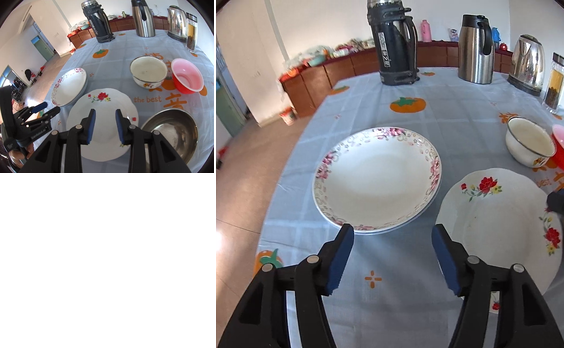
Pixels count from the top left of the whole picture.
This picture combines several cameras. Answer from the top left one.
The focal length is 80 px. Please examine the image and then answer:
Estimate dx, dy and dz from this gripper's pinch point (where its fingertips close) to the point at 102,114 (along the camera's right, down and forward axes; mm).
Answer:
(-7, 25, 79)

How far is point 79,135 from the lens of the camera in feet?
0.22

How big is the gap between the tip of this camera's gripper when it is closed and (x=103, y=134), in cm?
7.9

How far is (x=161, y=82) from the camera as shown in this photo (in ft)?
0.52

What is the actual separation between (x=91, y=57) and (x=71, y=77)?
156mm

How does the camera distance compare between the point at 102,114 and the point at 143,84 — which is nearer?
the point at 143,84

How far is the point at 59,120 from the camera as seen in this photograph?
9.75 inches

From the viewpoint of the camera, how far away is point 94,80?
0.29 metres

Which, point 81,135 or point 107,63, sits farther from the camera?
point 107,63

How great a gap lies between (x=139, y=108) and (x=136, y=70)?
0.371 ft

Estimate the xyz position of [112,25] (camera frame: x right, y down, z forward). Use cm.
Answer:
(20.3, -167.6, 157.6)

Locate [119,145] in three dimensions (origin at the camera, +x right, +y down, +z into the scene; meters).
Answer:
(0.030, 0.107, 0.134)

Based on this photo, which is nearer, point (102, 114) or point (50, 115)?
point (50, 115)

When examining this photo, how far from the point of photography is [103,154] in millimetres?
128

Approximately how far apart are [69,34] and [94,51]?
2.45 metres

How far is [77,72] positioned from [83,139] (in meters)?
0.30

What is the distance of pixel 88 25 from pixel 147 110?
107.79 inches

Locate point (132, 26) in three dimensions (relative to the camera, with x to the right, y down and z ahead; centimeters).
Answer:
(66.3, -156.9, 142.9)

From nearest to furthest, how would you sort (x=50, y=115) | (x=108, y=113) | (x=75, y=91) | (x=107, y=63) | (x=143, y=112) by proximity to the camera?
1. (x=50, y=115)
2. (x=143, y=112)
3. (x=108, y=113)
4. (x=75, y=91)
5. (x=107, y=63)

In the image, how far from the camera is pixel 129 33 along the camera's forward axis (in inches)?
18.13

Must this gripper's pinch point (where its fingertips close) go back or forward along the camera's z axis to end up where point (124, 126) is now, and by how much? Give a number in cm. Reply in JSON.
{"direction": "back", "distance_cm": 4.9}

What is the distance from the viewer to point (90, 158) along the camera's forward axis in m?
0.12

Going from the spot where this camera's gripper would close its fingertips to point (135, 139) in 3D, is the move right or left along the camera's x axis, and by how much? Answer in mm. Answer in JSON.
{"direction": "right", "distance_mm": 26}

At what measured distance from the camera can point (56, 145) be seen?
0.167 feet

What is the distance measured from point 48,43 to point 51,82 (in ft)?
12.99

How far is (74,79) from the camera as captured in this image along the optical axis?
0.33 m

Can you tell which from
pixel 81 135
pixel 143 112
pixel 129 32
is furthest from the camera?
pixel 129 32
